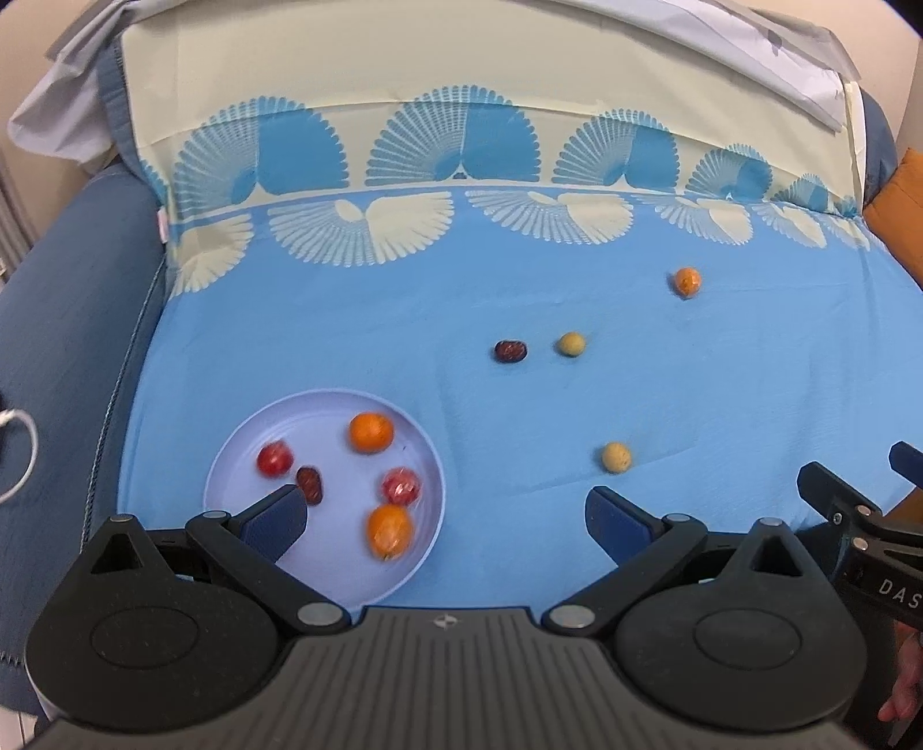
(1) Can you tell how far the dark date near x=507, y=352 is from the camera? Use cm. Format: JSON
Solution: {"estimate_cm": 42.6}
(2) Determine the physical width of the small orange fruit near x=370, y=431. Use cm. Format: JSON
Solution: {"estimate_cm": 3.7}
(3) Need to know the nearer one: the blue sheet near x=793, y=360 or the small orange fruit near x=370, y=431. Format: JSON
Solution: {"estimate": "small orange fruit"}
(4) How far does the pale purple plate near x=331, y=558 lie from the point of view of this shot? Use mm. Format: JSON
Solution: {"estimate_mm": 302}
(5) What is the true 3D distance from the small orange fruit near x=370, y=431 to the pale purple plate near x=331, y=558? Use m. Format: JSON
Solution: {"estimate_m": 0.107}
